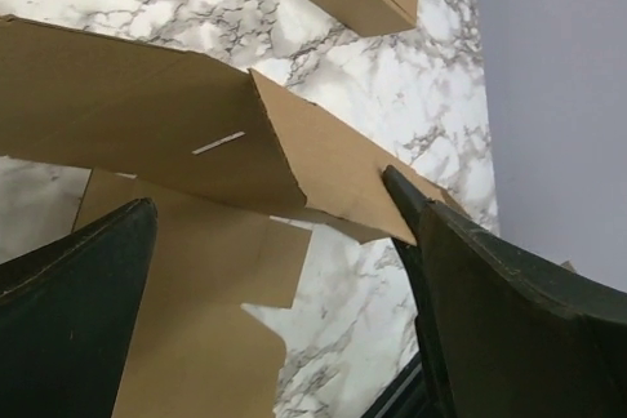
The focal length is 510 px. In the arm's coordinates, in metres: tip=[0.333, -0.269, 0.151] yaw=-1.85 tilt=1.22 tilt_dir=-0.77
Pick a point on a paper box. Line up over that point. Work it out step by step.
Paper box: pixel (123, 116)
Spot straight below the gripper: (60, 207)
Error right in the image ~ -0.014 m (measured parallel to the ground, though from here the point appears right of the landing spot)
Error up in the image ~ 0.032 m
Image right, in the arm's axes = (cos(yaw), sin(yaw)) = (cos(-1.85), sin(-1.85)) = (-0.276, -0.961)
Image up, in the arm's axes = (-sin(yaw), cos(yaw)) = (0.961, -0.276)
Move = error right * image right + error up * image up = -0.014 * (-0.276, -0.961) + 0.032 * (0.961, -0.276) = (0.035, 0.005) m
Target = tip + move = (0.333, -0.269) + (0.035, 0.005) = (0.368, -0.264) m
Distance to move = sqrt(0.035**2 + 0.005**2) = 0.035 m
Already lined up (within 0.02 m)? 0.035 >= 0.02, so no
